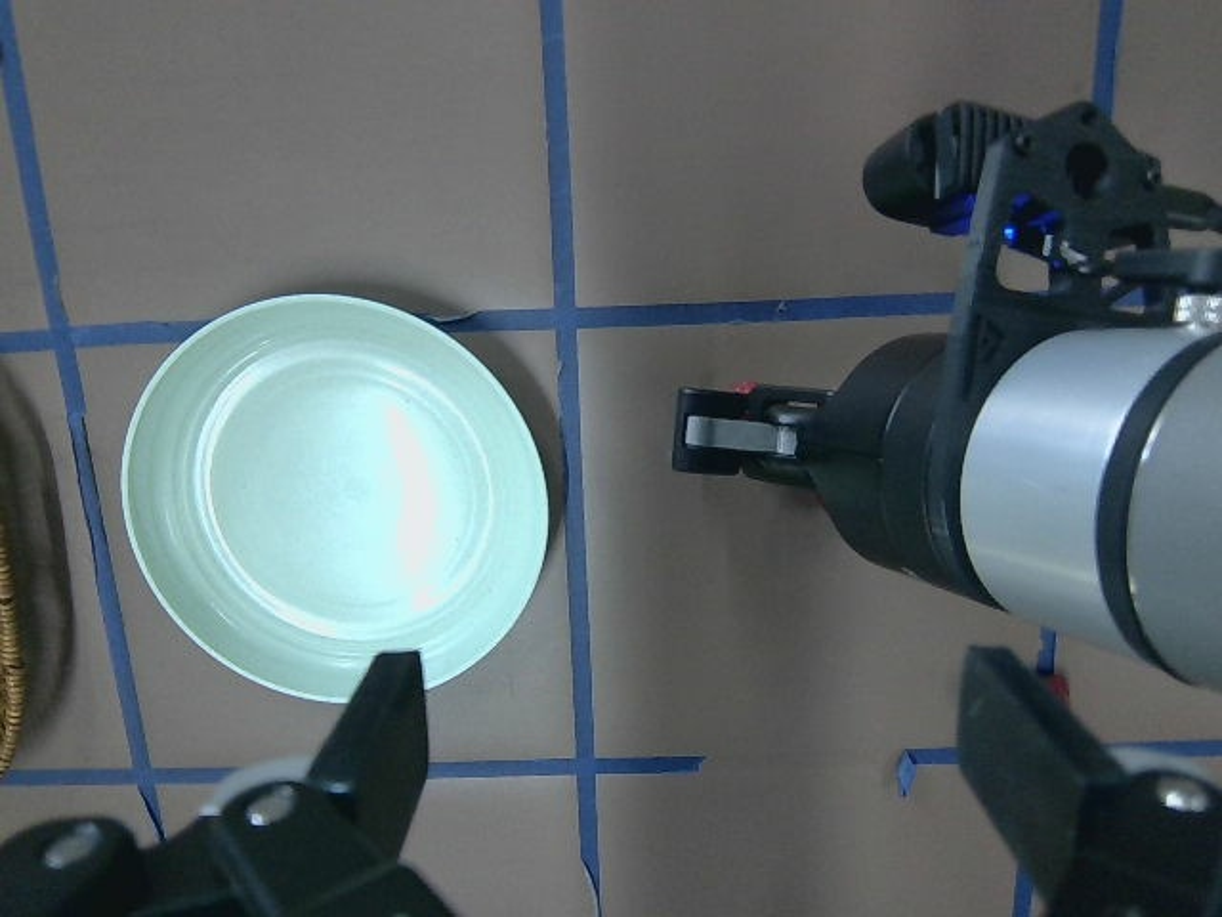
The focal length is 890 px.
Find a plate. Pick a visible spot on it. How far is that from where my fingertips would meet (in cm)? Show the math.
Where the fingertips would meet: pixel (690, 672), depth ≈ 15.9 cm
Plate: pixel (337, 495), depth ≈ 43.0 cm
Ahead = object depth - fingertip depth = 43.0 - 15.9 = 27.1 cm
Right of the fingertips ≈ -15.1 cm
Down from the fingertips ≈ -1.9 cm
Total distance = √(ahead² + right² + down²) = √(27.1² + (-15.1)² + (-1.9)²) = 31.1 cm
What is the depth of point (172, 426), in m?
0.412
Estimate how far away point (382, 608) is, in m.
0.443
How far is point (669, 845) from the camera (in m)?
0.481
